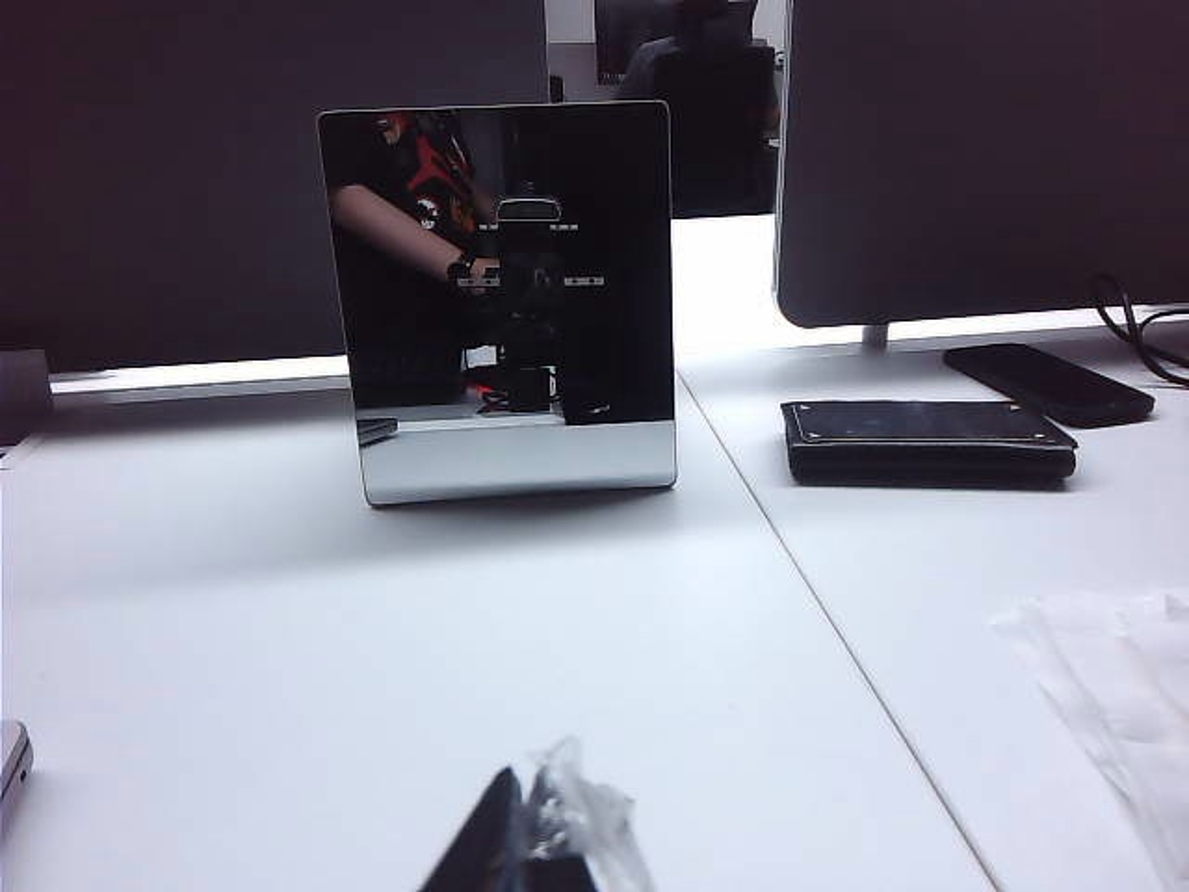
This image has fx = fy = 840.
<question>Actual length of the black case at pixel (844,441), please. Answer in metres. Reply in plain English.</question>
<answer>It's 0.176 metres long.</answer>
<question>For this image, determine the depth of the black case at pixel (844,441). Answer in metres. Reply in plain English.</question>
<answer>Around 0.545 metres.</answer>
